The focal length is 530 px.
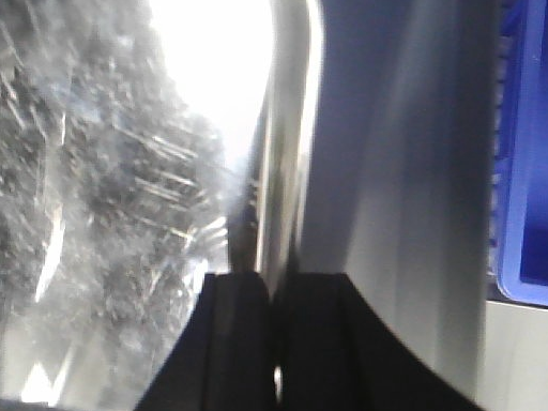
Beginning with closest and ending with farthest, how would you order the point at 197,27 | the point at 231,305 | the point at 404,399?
the point at 404,399, the point at 231,305, the point at 197,27

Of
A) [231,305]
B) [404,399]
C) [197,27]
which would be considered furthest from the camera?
[197,27]

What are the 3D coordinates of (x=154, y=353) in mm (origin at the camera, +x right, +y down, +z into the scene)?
(-35, 44, 161)

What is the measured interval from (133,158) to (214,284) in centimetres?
5.8

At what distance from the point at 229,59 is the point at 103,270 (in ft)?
0.235

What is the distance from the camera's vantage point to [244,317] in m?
0.100

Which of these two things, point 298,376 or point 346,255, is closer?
point 298,376

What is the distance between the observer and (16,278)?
159 mm

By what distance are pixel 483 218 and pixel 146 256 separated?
104mm

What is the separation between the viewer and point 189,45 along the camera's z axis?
0.477 ft

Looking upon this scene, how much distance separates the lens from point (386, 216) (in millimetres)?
173

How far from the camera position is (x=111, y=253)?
0.157 meters

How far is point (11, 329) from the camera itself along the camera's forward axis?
161mm

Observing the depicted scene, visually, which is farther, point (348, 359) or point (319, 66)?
point (319, 66)

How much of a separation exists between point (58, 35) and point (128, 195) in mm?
49

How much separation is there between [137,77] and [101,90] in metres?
0.011

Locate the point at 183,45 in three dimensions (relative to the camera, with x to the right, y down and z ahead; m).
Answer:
(-0.025, -0.045, 0.145)

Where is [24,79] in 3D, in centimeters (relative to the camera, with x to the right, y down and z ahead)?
(-7.1, -3.6, 14.8)

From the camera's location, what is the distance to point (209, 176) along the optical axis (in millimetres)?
151

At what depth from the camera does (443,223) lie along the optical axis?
0.171 metres

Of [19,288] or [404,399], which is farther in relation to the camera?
[19,288]

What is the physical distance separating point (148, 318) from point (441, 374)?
92 millimetres

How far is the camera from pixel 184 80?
5.79 inches
